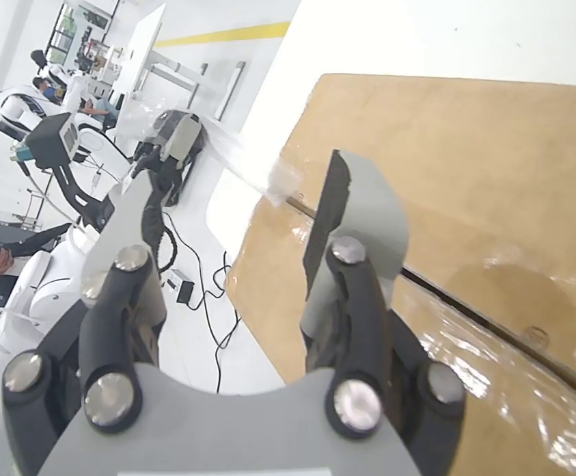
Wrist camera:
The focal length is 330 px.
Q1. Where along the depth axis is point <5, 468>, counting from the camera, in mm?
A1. roughly 377 mm

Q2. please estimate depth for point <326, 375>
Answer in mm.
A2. roughly 70 mm

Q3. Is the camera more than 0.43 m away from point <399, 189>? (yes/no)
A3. no

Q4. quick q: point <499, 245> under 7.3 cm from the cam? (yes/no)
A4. no

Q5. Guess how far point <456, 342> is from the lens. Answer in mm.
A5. roughly 183 mm

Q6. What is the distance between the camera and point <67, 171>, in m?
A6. roughly 0.278 m

